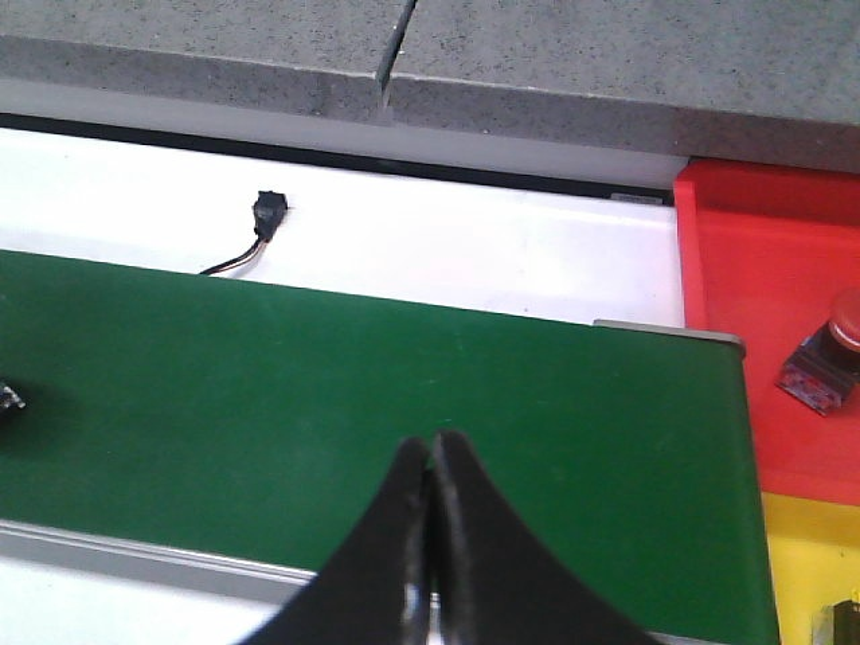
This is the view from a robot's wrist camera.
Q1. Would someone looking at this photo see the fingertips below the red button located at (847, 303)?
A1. yes

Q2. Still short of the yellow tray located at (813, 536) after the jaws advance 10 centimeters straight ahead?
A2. yes

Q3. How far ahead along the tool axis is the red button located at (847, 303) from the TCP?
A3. 24.0 centimeters

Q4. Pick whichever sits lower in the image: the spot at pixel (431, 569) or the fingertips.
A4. the spot at pixel (431, 569)

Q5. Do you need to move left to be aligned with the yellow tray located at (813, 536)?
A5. no

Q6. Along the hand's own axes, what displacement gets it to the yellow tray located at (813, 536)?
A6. right 20.0 centimeters; down 16.6 centimeters; forward 19.1 centimeters

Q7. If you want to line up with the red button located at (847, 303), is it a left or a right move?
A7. right

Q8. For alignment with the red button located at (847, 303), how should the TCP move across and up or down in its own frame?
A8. right 22.1 centimeters; down 5.3 centimeters

